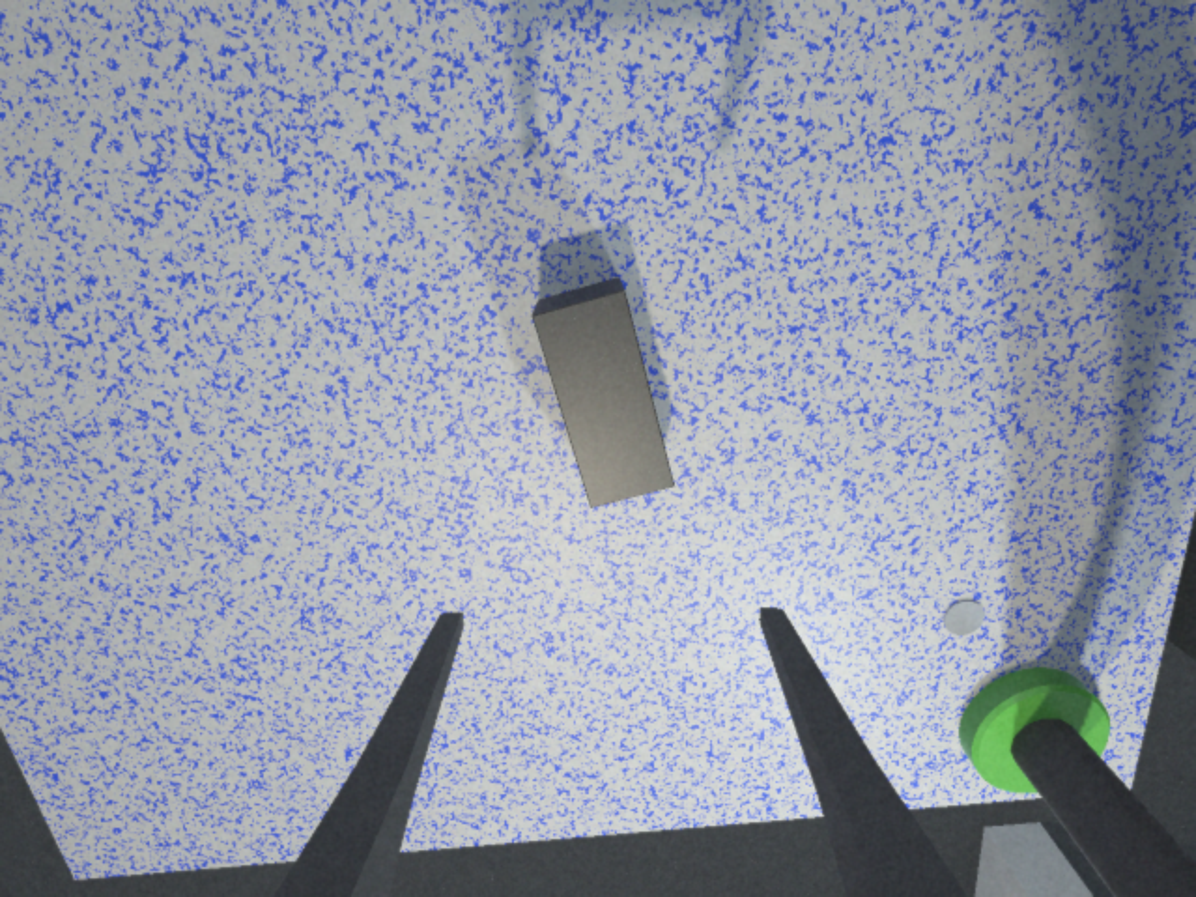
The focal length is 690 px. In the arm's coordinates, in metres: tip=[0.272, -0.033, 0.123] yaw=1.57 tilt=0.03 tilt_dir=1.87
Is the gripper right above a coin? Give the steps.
Coin: pixel (963, 617)
Where the gripper would land: (598, 420)
Gap right in the picture ≈ 0.228 m
Gap up in the picture ≈ -0.153 m
Picture right, in the arm's axes = (cos(yaw), sin(yaw)) = (cos(1.57), sin(1.57)) = (0.001, 1.000)
Picture up, in the arm's axes = (-sin(yaw), cos(yaw)) = (-1.000, 0.001)
Move = gap right · picture right + gap up · picture up = 0.228 · (0.001, 1.000) + (-0.153) · (-1.000, 0.001) = (0.153, 0.228) m
Goal = tip + move = (0.272, -0.033) + (0.153, 0.228) = (0.425, 0.195) m
Distance to move = √(0.153² + 0.228²) = 0.275 m
Lined up (within 0.02 m)? 0.275 ≥ 0.02, so no
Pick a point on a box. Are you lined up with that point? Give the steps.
Box: pixel (602, 391)
Where the gripper would land: (598, 420)
Gap right in the picture ≈ 0.002 m
Gap up in the picture ≈ 0.015 m
Picture right, in the arm's axes = (cos(yaw), sin(yaw)) = (cos(1.57), sin(1.57)) = (0.001, 1.000)
Picture up, in the arm's axes = (-sin(yaw), cos(yaw)) = (-1.000, 0.001)
Move = gap right · picture right + gap up · picture up = 0.002 · (0.001, 1.000) + 0.015 · (-1.000, 0.001) = (-0.015, 0.002) m
Goal = tip + move = (0.272, -0.033) + (-0.015, 0.002) = (0.257, -0.031) m
Distance to move = √((-0.015)² + 0.002²) = 0.015 m
Lined up (within 0.02 m)? 0.015 < 0.02, so yes
